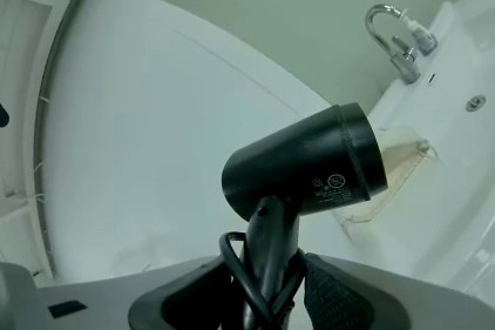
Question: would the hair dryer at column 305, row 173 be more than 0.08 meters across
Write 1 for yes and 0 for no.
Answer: 0

